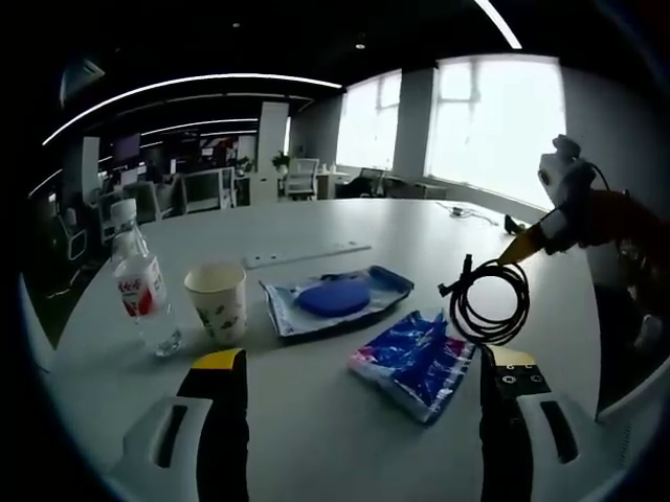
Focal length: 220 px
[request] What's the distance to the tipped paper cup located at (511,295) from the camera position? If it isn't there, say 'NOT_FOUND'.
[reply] NOT_FOUND
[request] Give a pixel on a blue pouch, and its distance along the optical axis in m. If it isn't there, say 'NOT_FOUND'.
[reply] (335,299), 0.30 meters
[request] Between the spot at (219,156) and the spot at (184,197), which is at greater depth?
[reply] The spot at (219,156)
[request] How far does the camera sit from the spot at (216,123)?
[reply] 4.12 meters
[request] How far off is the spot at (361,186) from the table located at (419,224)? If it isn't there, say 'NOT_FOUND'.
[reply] 1.95 meters
